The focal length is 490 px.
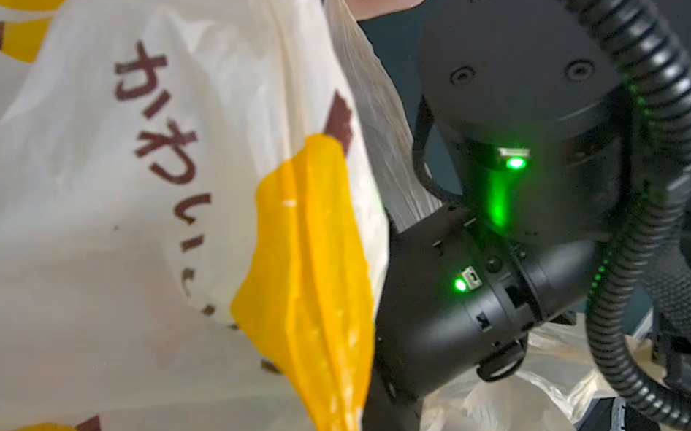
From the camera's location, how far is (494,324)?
18.2 cm

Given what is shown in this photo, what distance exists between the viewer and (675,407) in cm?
15.3

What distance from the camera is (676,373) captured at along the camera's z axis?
0.156m

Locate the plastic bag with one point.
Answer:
(36, 223)

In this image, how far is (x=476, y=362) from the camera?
0.632 feet
